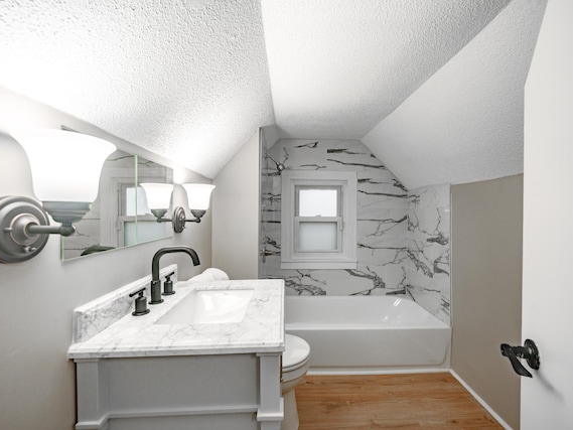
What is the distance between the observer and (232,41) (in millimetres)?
1233

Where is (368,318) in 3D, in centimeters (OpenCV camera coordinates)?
(91, 116, 331)

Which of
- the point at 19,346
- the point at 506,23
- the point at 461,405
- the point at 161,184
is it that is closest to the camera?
the point at 19,346

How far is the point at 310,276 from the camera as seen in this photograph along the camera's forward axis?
3404 mm

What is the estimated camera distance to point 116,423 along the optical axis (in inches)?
40.0

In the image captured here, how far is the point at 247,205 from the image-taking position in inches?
102

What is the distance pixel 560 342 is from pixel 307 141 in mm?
2957

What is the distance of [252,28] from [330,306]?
2804 mm

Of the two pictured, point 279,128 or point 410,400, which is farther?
point 279,128

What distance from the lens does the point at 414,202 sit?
10.6 ft

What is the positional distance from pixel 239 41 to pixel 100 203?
85cm

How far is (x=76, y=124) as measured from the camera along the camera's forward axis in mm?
1015

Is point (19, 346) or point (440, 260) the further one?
point (440, 260)

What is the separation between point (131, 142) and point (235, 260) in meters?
1.44

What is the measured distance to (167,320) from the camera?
4.43ft

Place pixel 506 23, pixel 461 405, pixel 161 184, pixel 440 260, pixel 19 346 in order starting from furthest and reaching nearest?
1. pixel 440 260
2. pixel 461 405
3. pixel 161 184
4. pixel 506 23
5. pixel 19 346

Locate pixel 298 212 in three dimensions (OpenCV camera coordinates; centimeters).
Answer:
(15, -2, 349)

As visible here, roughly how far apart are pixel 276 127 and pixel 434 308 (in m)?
2.27

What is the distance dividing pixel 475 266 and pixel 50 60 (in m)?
2.57

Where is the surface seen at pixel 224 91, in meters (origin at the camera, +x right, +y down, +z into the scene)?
(-0.32, -0.64, 1.56)

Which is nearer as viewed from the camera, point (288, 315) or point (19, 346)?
point (19, 346)

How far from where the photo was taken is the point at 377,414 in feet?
6.63

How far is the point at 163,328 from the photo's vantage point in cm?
115
